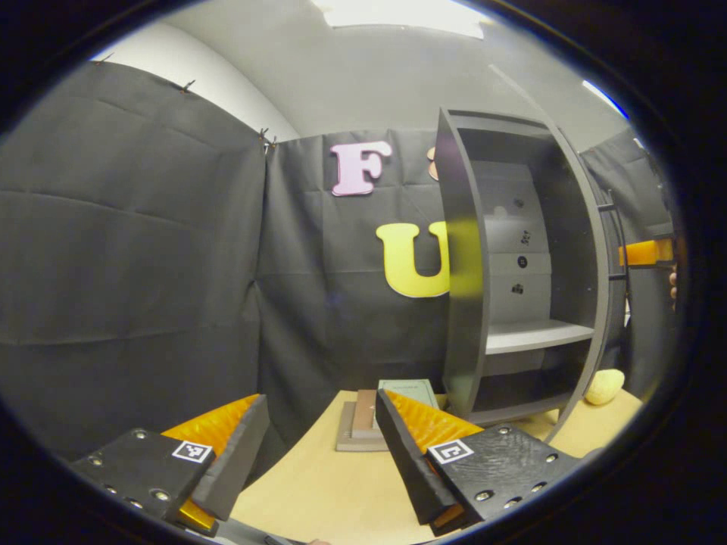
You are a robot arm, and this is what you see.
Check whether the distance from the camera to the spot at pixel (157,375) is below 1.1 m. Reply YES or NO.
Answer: YES
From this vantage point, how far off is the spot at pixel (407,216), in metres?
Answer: 0.991
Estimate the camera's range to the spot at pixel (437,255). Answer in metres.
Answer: 0.946
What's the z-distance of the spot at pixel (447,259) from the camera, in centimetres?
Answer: 92.6
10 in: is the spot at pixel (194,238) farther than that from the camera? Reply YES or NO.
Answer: YES
